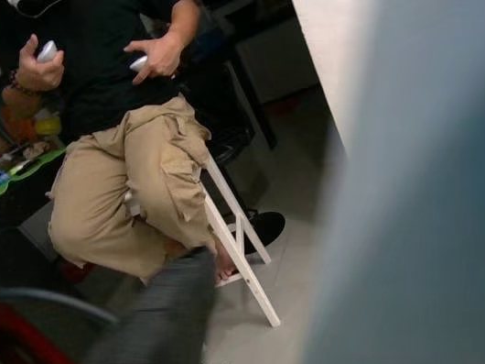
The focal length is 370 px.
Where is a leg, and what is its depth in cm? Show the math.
Location: (92, 229)
Endpoints: (65, 159), (124, 271)
Span in pixels = √((124 - 65)² + (271 - 159)²) = 127 px
True span ≈ 36.4 cm
Distance = focal length × true span / span in pixels = 370 × 36.4 / 127 = 106.0 cm
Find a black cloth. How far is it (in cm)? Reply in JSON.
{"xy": [92, 29], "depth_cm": 103.6}
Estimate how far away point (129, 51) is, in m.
1.07
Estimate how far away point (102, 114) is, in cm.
107.3
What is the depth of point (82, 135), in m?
1.11
